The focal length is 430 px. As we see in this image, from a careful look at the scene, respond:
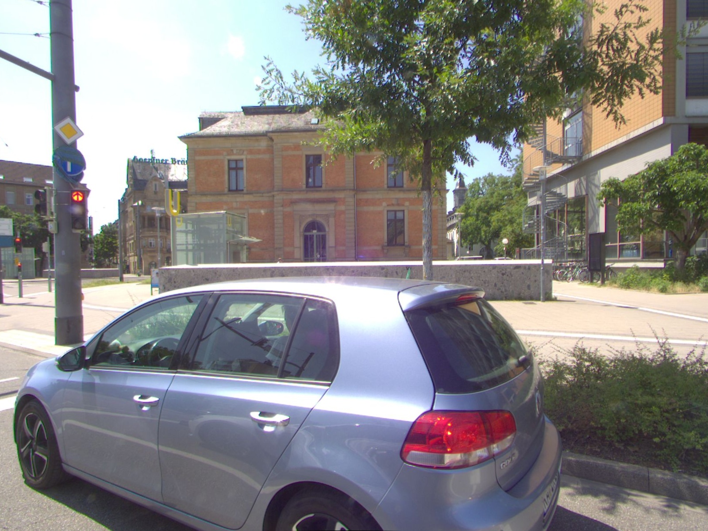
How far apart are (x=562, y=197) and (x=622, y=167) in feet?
16.9

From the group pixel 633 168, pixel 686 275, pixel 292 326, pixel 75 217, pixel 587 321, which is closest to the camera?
pixel 292 326

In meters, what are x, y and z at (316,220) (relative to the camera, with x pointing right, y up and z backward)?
(-2.87, 3.25, -32.87)

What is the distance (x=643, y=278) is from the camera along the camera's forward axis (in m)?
19.5

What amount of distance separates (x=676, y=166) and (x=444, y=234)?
15.7 meters

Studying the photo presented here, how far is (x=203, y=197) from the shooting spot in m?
33.5

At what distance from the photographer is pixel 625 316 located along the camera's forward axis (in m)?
10.8

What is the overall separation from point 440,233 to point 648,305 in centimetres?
1967

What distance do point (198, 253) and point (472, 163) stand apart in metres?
21.8

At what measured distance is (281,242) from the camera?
3272 cm

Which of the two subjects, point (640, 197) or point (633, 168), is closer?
point (640, 197)

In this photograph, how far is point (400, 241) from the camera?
126 feet

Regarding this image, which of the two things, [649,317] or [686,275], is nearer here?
[649,317]

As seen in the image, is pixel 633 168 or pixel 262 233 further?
pixel 262 233

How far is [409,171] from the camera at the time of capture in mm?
5064

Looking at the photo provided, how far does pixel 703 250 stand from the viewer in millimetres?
20535

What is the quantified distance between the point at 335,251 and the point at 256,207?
699cm

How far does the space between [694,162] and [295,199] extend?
23439 millimetres

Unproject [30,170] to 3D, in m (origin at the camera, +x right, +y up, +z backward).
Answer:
(-58.78, 16.56, -77.64)

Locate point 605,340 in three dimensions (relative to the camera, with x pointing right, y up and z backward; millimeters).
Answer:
(4466, -1277, -7835)

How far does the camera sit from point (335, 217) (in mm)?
32647

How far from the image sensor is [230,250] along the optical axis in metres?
24.8

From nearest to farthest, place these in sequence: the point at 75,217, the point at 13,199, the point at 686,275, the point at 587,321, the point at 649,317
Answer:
the point at 75,217 < the point at 587,321 < the point at 649,317 < the point at 686,275 < the point at 13,199
